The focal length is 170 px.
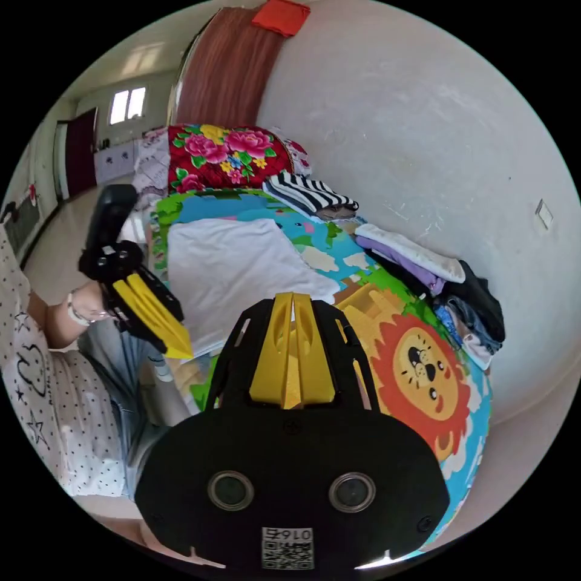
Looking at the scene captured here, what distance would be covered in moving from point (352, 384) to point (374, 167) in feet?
4.107

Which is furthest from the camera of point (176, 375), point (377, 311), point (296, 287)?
point (377, 311)

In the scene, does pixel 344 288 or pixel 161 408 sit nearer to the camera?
pixel 344 288

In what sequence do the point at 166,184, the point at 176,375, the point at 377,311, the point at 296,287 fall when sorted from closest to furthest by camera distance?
the point at 176,375
the point at 296,287
the point at 377,311
the point at 166,184

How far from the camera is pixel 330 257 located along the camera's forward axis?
0.615 metres

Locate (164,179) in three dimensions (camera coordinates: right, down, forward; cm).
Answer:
(-59.5, -54.0, 55.2)

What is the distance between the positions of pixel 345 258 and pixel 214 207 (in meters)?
0.593

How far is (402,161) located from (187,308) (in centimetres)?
125.4

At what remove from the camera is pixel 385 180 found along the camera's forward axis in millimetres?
826

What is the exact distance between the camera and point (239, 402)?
0.183ft

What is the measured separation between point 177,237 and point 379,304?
659 millimetres

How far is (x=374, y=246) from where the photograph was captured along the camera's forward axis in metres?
0.698

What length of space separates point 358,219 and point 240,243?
911mm

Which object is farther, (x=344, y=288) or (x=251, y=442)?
(x=344, y=288)

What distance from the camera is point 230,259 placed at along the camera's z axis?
16.87 inches

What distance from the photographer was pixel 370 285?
56.5cm

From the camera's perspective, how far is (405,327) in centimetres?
47.0

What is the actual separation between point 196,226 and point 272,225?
254 millimetres

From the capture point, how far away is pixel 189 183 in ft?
2.092

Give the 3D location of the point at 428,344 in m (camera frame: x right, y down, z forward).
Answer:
(0.453, 0.164, 0.449)

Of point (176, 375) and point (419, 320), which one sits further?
point (419, 320)

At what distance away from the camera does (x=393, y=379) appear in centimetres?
33.7

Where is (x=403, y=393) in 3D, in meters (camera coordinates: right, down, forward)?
(0.265, 0.233, 0.317)
